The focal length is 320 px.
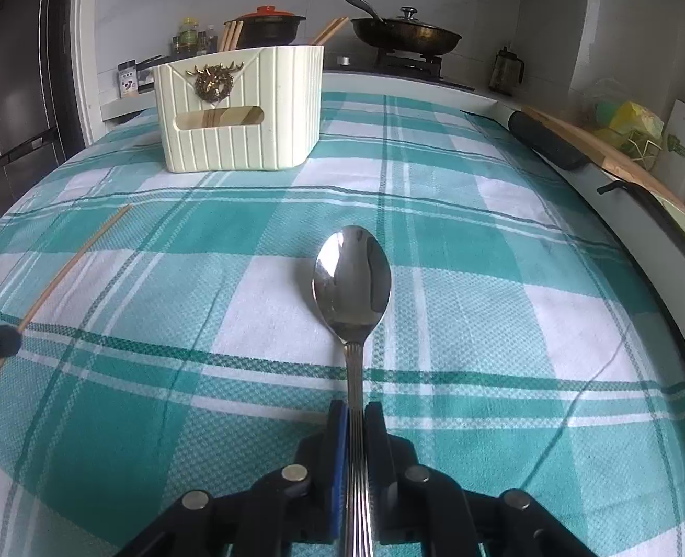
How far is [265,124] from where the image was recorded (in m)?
0.270

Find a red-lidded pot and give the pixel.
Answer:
[267, 20]

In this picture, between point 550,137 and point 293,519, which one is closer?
point 293,519

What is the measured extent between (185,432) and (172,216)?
18.6 centimetres

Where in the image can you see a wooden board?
[568,136]

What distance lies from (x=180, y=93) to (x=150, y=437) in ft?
0.970

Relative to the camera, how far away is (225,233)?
8.57 inches

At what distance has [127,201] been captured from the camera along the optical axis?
265 millimetres

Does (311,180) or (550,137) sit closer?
(311,180)

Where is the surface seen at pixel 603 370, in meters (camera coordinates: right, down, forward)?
(0.159, 0.049, 0.142)

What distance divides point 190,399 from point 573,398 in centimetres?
19.1

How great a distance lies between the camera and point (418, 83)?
23.99 inches

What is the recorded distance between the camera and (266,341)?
150mm

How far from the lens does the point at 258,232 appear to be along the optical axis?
0.219m

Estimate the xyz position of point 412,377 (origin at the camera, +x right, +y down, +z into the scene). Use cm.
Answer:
(3.2, 4.5, 13.9)

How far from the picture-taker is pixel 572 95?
1.964ft

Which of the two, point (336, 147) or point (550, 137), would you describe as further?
point (550, 137)

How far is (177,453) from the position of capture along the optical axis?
104mm

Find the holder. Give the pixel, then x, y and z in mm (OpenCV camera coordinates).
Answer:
[238, 115], at (-97, -157, 266)

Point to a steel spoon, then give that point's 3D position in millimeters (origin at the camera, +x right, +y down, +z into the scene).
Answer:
(352, 282), at (5, 2, 169)

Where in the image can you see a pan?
[406,30]

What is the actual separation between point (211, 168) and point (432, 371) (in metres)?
0.290
